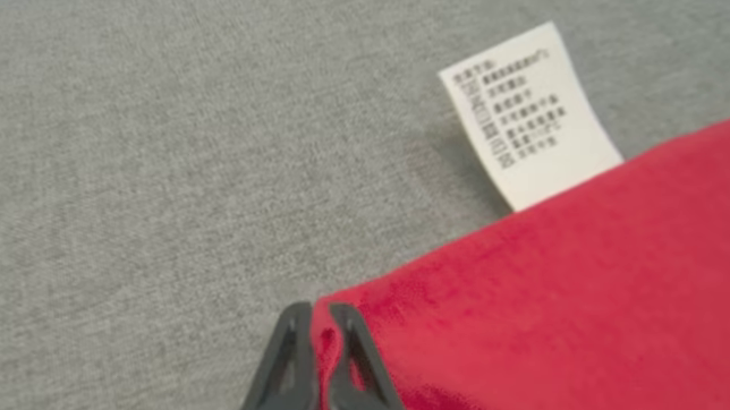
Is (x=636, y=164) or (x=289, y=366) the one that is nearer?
(x=289, y=366)

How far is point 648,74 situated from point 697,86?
0.012 meters

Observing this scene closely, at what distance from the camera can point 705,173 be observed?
0.120 metres

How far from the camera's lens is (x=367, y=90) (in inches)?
5.75

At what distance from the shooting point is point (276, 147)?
0.437 ft

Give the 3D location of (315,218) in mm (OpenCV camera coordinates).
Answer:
(-10, 3, 119)

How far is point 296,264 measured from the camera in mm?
111

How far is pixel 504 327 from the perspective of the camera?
98 mm

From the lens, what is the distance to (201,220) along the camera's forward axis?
11.9 centimetres

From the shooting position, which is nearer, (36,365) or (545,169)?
(36,365)

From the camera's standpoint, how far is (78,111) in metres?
0.147

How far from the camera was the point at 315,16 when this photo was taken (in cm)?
17.2

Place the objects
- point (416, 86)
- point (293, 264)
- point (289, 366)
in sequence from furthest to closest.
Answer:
point (416, 86) → point (293, 264) → point (289, 366)

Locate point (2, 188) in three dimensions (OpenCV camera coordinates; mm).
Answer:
(-86, -4, 129)

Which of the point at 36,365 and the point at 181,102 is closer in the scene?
the point at 36,365

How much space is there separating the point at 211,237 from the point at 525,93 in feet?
0.237

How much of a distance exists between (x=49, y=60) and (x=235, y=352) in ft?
0.396

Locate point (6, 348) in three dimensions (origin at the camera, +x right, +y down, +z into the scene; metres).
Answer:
(-0.069, 0.027, 0.099)

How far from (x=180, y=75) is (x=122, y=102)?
0.057 ft

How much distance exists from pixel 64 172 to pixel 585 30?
140 mm

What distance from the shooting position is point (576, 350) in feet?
0.310

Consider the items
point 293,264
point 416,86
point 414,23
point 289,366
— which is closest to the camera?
point 289,366

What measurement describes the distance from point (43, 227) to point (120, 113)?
3.9cm
